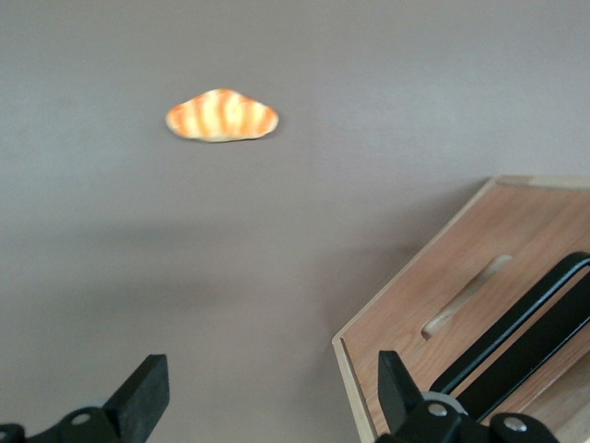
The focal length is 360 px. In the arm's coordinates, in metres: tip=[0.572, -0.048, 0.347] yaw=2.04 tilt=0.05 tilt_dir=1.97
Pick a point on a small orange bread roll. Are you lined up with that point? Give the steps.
Small orange bread roll: pixel (219, 114)
Where the gripper would land: (275, 223)
Error right in the picture: about -0.066 m
Error up in the picture: about 0.142 m
Picture right, in the arm's axes = (cos(yaw), sin(yaw)) = (cos(2.04), sin(2.04)) = (-0.452, 0.892)
Picture up, in the arm's axes = (-sin(yaw), cos(yaw)) = (-0.892, -0.452)
Move = error right * picture right + error up * picture up = -0.066 * (-0.452, 0.892) + 0.142 * (-0.892, -0.452) = (-0.097, -0.123) m
New position = tip + move = (0.572, -0.048) + (-0.097, -0.123) = (0.475, -0.171) m
Length of the move = sqrt((-0.097)^2 + (-0.123)^2) = 0.157 m
Lined up (within 0.02 m)? 0.157 >= 0.02, so no
